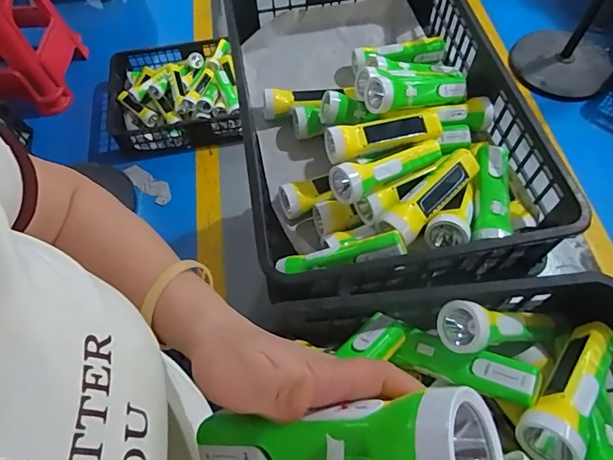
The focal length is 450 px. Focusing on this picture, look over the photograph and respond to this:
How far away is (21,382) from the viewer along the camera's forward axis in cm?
16.6

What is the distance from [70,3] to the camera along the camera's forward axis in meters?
2.070

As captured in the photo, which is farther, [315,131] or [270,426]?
[315,131]

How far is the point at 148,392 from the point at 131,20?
2.369m

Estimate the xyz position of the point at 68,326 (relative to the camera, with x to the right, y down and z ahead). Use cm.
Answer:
(-9.8, 3.9, 18.5)

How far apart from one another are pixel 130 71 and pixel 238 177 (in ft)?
2.140

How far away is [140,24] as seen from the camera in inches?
84.52

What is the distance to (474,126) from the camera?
72.1cm

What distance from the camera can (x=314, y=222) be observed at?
0.692 metres

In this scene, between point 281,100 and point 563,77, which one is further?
point 563,77

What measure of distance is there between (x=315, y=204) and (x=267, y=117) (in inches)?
8.97

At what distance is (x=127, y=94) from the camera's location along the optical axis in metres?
1.648

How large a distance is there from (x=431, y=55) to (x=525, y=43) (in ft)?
4.333

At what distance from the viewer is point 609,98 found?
172.3cm

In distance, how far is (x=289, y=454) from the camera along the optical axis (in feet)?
0.786

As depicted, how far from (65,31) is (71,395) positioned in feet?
6.771

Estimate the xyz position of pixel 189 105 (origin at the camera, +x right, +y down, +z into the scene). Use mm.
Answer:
(-423, -453, 1567)

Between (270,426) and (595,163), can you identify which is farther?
(595,163)

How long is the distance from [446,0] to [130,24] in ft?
6.066

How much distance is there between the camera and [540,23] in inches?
80.81

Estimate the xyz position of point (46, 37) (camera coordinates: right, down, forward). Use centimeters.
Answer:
(-107.8, -79.9, 176.6)

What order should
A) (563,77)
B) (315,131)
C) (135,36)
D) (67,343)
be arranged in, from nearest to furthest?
1. (67,343)
2. (315,131)
3. (563,77)
4. (135,36)

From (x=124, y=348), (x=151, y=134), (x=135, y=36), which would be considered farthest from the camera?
(x=135, y=36)
